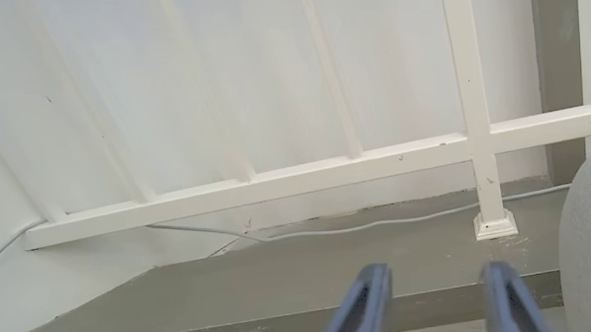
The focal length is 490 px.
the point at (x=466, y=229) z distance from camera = 33 inches
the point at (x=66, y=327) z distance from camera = 41 inches
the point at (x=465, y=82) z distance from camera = 28 inches
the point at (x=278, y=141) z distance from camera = 38 inches
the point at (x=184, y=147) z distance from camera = 40 inches
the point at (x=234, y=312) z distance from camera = 34 inches
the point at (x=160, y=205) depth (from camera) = 37 inches
